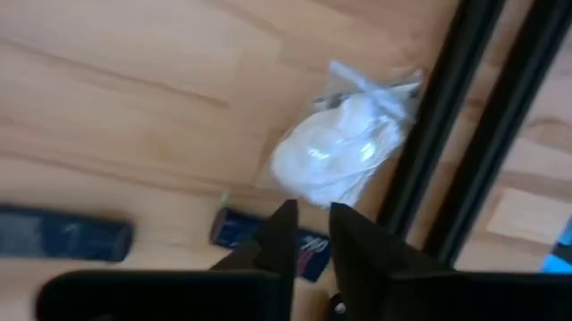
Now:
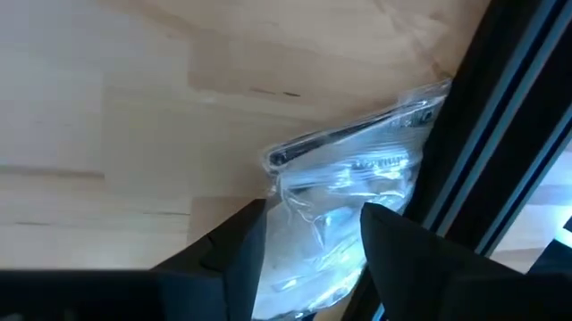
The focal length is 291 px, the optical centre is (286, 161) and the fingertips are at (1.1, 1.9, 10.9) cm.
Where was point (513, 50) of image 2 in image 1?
[459, 61]
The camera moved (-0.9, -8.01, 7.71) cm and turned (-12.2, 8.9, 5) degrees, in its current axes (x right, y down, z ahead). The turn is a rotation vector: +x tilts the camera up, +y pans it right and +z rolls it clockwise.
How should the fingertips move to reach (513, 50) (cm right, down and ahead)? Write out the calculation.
Match in image 1: (459, 61)
Lens distortion: small
With the camera's turn undone = (459, 61) rotated by (12.2, -8.9, -5) degrees = (405, -17)
Disparity in x = 405 - 513 = -108 px
Pixels from centre = 405 - 286 = 119 px
Depth = (focal length * move right - pixels from centre * move ahead) / disparity = (291 * (-0.9) - 119 * 7.71) / (-108) = (-261.9 - 917.49) / (-108) = -1179.39 / (-108) = 10.9 cm
Right of the camera = (x - centre x) * depth / focal length = (513 - 286) * 10.9 / 291 = 8.5 cm
Down from the camera = (y - centre y) * depth / focal length = (50 - 161) * 10.9 / 291 = -4.2 cm
Offset = (right, down, depth) - fingertips = (8.5, -4.2, 10.9) - (1.1, 1.9, 10.9) = (7.4, -6.1, 0.0) cm
Between the fingers? no
